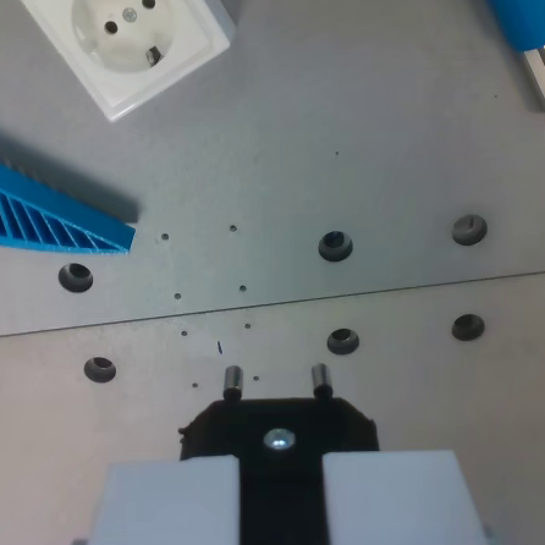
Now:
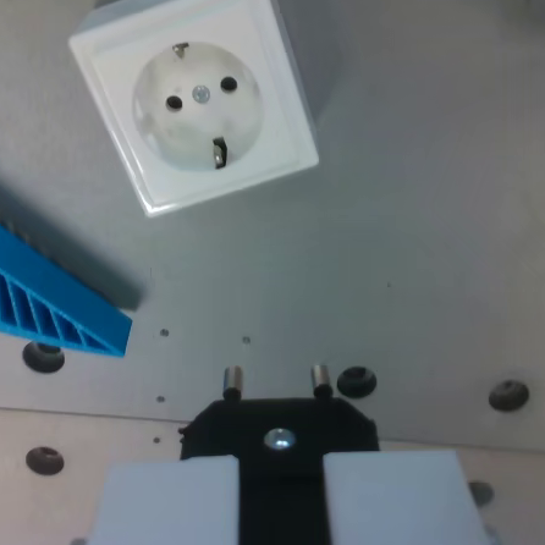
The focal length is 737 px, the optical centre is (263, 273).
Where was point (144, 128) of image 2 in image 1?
[88, 48]
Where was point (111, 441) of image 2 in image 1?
[148, 342]
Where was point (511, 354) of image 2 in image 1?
[459, 192]
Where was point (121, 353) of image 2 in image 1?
[128, 250]
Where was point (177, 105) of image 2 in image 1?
[114, 28]
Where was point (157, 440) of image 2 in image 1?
[184, 333]
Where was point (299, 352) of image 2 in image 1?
[280, 229]
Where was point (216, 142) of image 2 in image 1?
[150, 50]
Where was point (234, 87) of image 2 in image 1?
[153, 3]
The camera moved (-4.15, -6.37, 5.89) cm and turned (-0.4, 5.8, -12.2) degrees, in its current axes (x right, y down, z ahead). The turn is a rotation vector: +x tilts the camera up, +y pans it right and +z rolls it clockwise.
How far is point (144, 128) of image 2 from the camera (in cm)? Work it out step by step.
In image 1: (88, 48)
Lens distortion: small
Corrected for the turn = (88, 48) rotated by (0.4, -5.8, 12.2) degrees = (61, -5)
Shift in y = -5 - 128 = -133 px
Pixels from centre = -5 - 273 = -278 px
Depth = (focal length × move down - pixels from centre × move ahead) / shift = (737 × (-6.37) - (-278) × 5.89) / (-133) = (-4694.69 - (-1637.42)) / (-133) = -3057.27 / (-133) = 23.0 cm
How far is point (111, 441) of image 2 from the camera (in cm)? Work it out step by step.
In image 1: (148, 342)
Lens distortion: small
Corrected for the turn = (148, 342) rotated by (0.4, -5.8, 12.2) degrees = (59, 304)
Shift in y = 304 - 441 = -137 px
Pixels from centre = 304 - 273 = 31 px
Depth = (focal length × move down - pixels from centre × move ahead) / shift = (737 × (-6.37) - 31 × 5.89) / (-137) = (-4694.69 - 182.59) / (-137) = -4877.28 / (-137) = 35.6 cm
